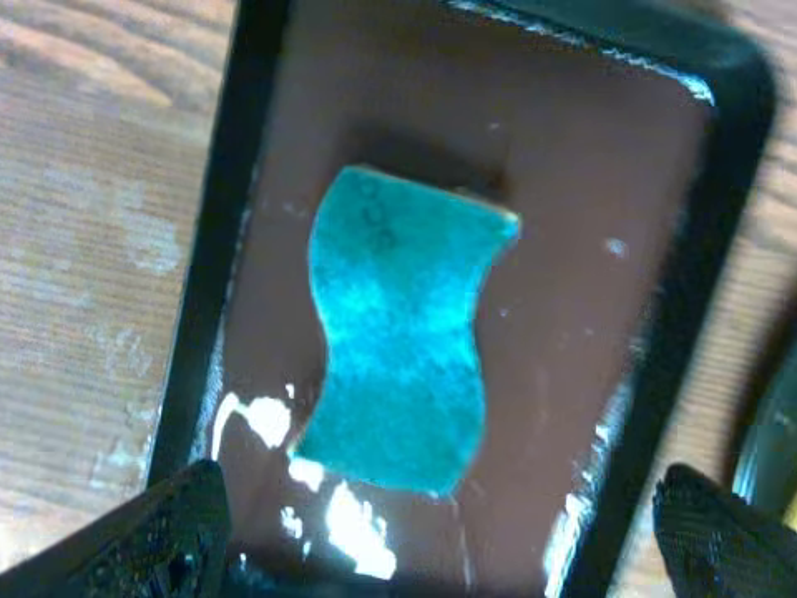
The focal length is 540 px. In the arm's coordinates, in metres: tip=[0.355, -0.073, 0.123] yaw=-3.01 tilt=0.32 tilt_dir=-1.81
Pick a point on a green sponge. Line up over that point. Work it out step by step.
Green sponge: at (407, 243)
Where the gripper would land: (405, 343)
Gap right in the picture ≈ 0.001 m
Gap up in the picture ≈ 0.037 m
Picture right, in the arm's axes = (cos(yaw), sin(yaw)) = (cos(-3.01), sin(-3.01)) = (-0.991, -0.131)
Picture up, in the arm's axes = (-sin(yaw), cos(yaw)) = (0.131, -0.991)
Move = gap right × picture right + gap up × picture up = 0.001 × (-0.991, -0.131) + 0.037 × (0.131, -0.991) = (0.004, -0.037) m
Goal = tip + move = (0.355, -0.073) + (0.004, -0.037) = (0.359, -0.110) m
Length of the move = √(0.004² + (-0.037)²) = 0.037 m
Lined up to begin with (within 0.02 m)? 0.037 ≥ 0.02, so no
